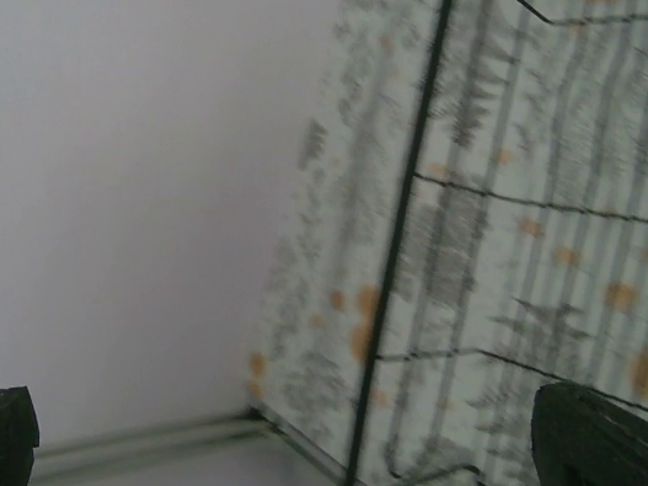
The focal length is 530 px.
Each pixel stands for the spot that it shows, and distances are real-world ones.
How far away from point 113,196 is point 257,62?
0.643ft

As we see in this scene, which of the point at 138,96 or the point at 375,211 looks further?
the point at 375,211

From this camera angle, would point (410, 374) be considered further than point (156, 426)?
No

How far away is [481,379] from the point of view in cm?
44.8

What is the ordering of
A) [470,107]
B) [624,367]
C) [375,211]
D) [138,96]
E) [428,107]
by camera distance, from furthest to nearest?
[375,211], [470,107], [138,96], [624,367], [428,107]

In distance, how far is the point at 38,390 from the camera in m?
0.453

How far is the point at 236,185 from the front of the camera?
1.799ft

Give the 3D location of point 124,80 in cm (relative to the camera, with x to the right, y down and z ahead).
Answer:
(-16.7, -13.6, 42.7)

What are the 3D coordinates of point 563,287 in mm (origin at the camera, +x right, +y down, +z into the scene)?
(175, 32, 412)

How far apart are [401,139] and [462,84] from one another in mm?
74

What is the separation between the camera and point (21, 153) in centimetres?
38.4

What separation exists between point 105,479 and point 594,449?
0.509 meters

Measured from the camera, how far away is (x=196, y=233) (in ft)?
1.731

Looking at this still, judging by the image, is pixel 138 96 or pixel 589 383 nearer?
pixel 589 383

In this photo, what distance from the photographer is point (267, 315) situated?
2.026 feet

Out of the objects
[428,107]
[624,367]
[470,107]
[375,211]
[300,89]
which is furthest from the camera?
[300,89]

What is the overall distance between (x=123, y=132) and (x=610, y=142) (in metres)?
0.379

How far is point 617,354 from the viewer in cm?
38.6

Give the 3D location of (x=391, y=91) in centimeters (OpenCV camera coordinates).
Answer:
(6.5, -14.8, 52.5)

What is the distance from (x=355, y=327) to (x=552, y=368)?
0.183 m

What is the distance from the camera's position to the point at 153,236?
492mm

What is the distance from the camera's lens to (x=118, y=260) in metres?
0.473

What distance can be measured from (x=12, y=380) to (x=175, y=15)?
34.4cm
